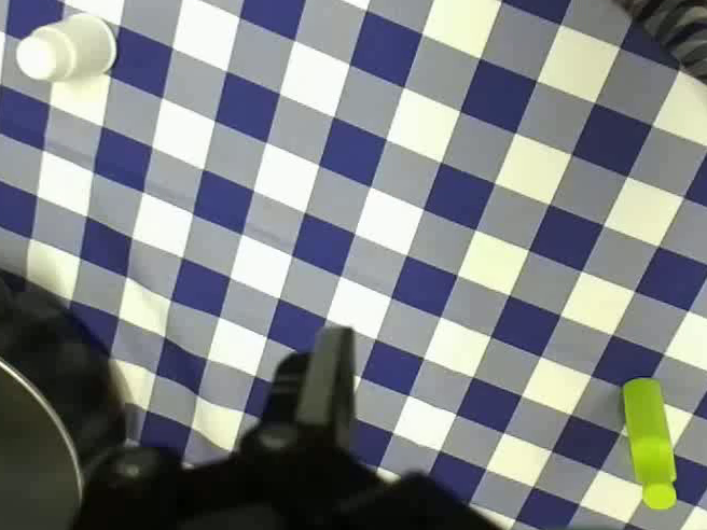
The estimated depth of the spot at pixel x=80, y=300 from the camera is 70.4 cm.
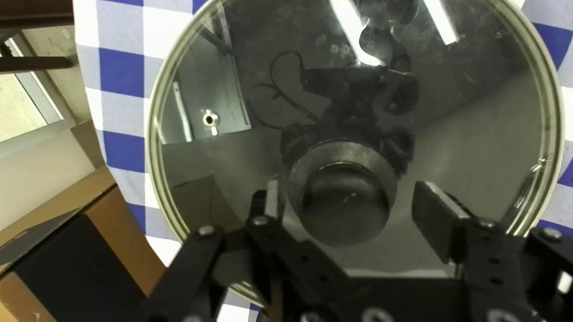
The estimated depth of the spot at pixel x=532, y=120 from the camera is 17.6 cm.
